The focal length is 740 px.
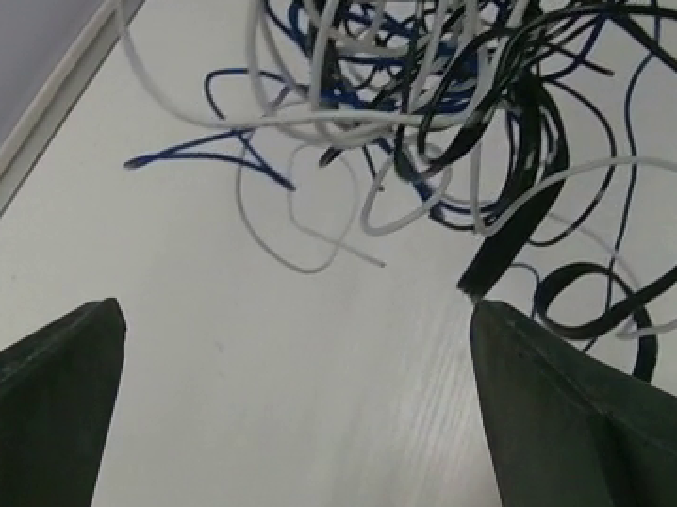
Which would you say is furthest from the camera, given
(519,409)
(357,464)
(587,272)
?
(587,272)

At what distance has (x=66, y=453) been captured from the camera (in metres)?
0.118

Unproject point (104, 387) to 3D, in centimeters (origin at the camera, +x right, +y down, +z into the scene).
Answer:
(-4.4, 2.5, 13.8)

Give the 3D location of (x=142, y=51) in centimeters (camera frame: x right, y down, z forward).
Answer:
(-15.8, -16.3, 58.7)

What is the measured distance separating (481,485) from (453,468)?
17mm

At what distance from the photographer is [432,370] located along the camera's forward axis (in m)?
0.427

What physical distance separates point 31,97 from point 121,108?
0.082m

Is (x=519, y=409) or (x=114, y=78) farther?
(x=114, y=78)

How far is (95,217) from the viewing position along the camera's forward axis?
1.662ft

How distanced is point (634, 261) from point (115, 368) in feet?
1.233

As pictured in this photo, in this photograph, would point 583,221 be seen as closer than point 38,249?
Yes

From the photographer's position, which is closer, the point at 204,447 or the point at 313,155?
the point at 204,447

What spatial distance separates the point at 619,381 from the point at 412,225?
38.1cm

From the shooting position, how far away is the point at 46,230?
0.505 metres

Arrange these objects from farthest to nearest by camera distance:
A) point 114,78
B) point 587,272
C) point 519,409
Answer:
point 114,78
point 587,272
point 519,409

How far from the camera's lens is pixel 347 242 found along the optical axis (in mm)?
476

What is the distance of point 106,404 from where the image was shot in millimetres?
140

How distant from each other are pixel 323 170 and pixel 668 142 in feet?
0.757

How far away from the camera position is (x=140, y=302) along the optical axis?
46.9 cm

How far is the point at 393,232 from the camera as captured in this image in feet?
1.560

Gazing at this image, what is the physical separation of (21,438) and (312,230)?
0.384 meters

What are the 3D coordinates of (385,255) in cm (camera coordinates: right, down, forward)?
(3.0, 0.1, 46.8)

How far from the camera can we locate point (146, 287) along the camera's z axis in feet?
1.557
